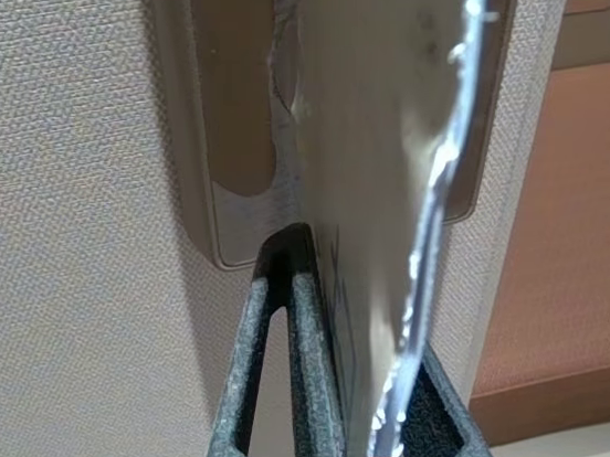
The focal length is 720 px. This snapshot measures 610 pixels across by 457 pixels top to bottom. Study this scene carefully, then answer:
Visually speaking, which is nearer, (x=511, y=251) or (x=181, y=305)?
(x=181, y=305)

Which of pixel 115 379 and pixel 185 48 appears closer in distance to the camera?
pixel 185 48

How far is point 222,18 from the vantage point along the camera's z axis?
14.7 cm

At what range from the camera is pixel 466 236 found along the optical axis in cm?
23.1

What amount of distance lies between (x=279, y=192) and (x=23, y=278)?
0.07 m

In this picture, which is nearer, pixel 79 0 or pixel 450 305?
pixel 79 0

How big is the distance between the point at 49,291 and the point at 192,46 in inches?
3.30

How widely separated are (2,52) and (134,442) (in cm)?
14.4

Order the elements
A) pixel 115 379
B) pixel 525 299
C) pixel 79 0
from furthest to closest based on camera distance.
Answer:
1. pixel 525 299
2. pixel 115 379
3. pixel 79 0

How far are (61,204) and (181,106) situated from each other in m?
0.04

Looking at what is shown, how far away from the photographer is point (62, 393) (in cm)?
21.8

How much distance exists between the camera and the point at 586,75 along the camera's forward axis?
2.989 ft

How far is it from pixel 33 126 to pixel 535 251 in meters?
0.57

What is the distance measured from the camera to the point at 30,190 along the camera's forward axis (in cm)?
17.3

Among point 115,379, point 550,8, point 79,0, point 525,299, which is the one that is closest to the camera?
point 79,0

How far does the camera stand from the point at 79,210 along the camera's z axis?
0.593 ft

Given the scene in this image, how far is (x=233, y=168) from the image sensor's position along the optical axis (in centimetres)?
17.1

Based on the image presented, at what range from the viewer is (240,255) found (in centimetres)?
19.0

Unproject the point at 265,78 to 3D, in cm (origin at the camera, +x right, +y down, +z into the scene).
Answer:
(-0.9, -3.2, 15.7)

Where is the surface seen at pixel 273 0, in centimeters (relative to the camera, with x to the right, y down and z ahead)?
(-0.7, -4.5, 14.6)

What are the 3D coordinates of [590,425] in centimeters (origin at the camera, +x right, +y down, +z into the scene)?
(24.2, 16.8, 61.9)

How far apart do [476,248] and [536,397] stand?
0.38 metres

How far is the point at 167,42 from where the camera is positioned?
0.16 m
